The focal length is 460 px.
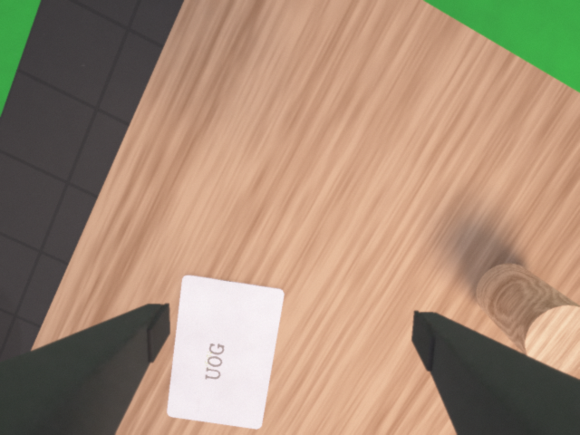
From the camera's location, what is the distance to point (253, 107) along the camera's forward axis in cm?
22.2

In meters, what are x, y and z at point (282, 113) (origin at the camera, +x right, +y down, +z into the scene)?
(-0.004, -0.050, 0.222)

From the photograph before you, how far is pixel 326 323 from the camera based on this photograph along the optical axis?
0.813 ft

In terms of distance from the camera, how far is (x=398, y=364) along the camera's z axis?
0.831ft

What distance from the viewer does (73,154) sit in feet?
0.747

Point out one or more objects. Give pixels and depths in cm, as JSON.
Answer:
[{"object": "cylinder", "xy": [532, 315], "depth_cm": 19.3}, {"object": "card", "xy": [224, 351], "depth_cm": 25.1}]

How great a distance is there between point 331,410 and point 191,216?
0.442ft

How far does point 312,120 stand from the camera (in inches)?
8.78

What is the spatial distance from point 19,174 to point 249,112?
12.0 centimetres

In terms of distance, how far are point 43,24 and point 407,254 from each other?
0.207 meters

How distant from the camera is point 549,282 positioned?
242 mm

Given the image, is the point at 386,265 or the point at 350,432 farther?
the point at 350,432

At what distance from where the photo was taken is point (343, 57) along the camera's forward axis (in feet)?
0.710

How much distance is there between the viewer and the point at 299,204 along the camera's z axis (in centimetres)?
23.3

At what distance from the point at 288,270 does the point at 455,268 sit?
8.7 centimetres

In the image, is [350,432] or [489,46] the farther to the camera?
[350,432]

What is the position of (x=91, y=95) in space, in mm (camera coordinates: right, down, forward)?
(-95, -59, 221)

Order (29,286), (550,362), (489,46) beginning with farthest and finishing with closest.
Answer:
(29,286) > (489,46) > (550,362)
